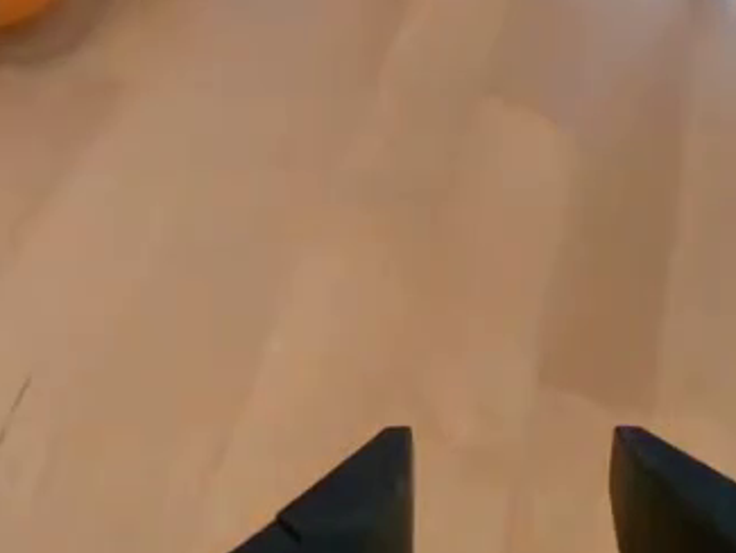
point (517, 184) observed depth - 35.2 cm
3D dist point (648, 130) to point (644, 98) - 2.1 cm
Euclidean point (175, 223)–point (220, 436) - 9.4 cm
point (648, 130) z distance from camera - 38.3 cm
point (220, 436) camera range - 26.9 cm
